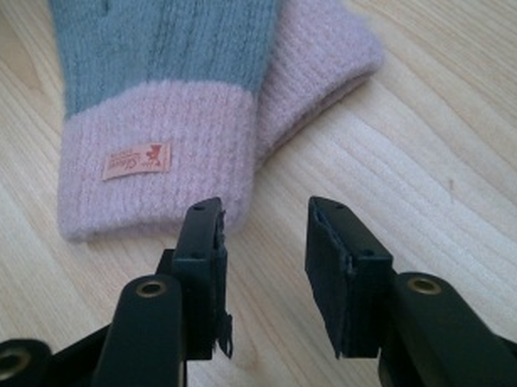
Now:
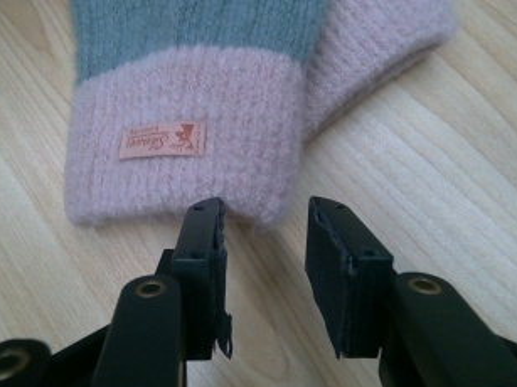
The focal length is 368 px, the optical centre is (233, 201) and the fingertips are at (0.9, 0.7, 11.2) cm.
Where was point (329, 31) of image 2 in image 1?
[278, 64]
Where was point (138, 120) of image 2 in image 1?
[117, 145]
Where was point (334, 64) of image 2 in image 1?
[283, 92]
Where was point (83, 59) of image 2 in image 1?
[71, 97]
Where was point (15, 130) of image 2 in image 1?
[12, 159]
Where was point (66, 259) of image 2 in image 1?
[60, 272]
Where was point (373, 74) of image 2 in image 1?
[316, 99]
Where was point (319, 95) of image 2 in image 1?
[271, 118]
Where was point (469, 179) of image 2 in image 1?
[406, 184]
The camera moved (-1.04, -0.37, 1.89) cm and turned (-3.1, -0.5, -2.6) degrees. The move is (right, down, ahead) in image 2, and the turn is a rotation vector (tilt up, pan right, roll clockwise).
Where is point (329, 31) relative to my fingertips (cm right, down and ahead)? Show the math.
In image 1: (278, 64)
Lens distortion: small
Corrected for the turn = (278, 64) rotated by (3.1, 0.5, 2.6) degrees = (289, 43)
Disparity in x = 289 - 329 = -40 px
Pixels from centre = 289 - 233 = 56 px
Depth = (focal length * move right - pixels from centre * move ahead) / disparity = (368 * (-1.04) - 56 * 1.89) / (-40) = (-382.72 - 105.84) / (-40) = -488.56 / (-40) = 12.2 cm
Right of the camera = (x - centre x) * depth / focal length = (329 - 233) * 12.2 / 368 = 3.2 cm
Down from the camera = (y - centre y) * depth / focal length = (31 - 201) * 12.2 / 368 = -5.6 cm
From the fingertips = (right, down, depth) - fingertips = (3.2, -5.6, 12.2) - (0.9, 0.7, 11.2) = (2.3, -6.3, 1.0) cm
Between the fingers? no
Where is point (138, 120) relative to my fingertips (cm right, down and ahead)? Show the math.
In image 1: (117, 145)
Lens distortion: small
Corrected for the turn = (117, 145) rotated by (3.1, 0.5, 2.6) degrees = (122, 119)
Disparity in x = 122 - 138 = -16 px
Pixels from centre = 122 - 233 = -111 px
Depth = (focal length * move right - pixels from centre * move ahead) / disparity = (368 * (-1.04) - (-111) * 1.89) / (-16) = (-382.72 - (-209.79)) / (-16) = -172.93 / (-16) = 10.8 cm
Right of the camera = (x - centre x) * depth / focal length = (138 - 233) * 10.8 / 368 = -2.8 cm
Down from the camera = (y - centre y) * depth / focal length = (120 - 201) * 10.8 / 368 = -2.4 cm
From the fingertips = (right, down, depth) - fingertips = (-2.8, -2.4, 10.8) - (0.9, 0.7, 11.2) = (-3.7, -3.1, -0.4) cm
Between the fingers? no
